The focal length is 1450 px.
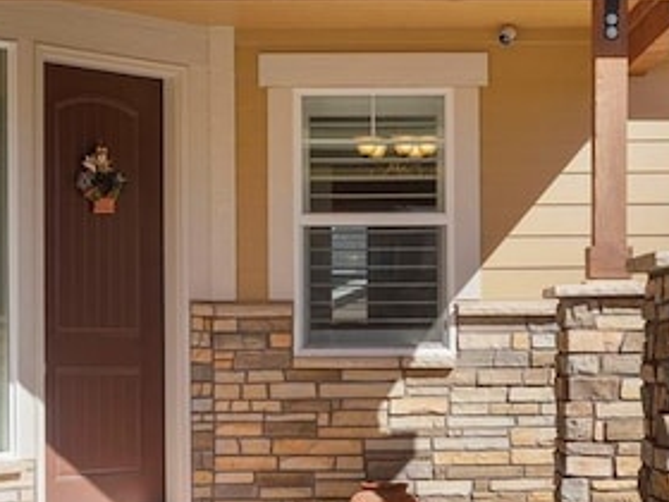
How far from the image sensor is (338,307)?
889 centimetres

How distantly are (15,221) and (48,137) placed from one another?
0.58m

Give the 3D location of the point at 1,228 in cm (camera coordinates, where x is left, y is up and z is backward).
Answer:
(182, 12, -795)

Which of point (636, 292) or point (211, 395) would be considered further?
point (211, 395)

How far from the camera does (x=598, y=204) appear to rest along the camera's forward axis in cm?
686

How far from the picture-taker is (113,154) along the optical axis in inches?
336

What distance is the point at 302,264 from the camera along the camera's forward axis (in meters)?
8.83

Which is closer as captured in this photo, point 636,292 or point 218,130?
point 636,292

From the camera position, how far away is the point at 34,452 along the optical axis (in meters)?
7.92

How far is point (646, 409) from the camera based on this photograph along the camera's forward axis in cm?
464

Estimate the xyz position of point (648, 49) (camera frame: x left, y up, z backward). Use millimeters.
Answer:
(-1804, 1156, -8391)

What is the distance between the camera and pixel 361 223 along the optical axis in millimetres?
8906

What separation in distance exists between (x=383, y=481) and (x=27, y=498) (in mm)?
2112

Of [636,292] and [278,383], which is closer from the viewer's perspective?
[636,292]

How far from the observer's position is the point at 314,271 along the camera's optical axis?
8.89 metres

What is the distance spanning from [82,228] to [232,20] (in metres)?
1.52

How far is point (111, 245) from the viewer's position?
8529 mm

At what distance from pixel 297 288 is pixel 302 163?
29.9 inches

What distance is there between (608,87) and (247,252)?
269cm

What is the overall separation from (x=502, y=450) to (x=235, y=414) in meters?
1.62

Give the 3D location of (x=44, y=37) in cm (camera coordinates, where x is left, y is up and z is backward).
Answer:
(160, 118, -811)
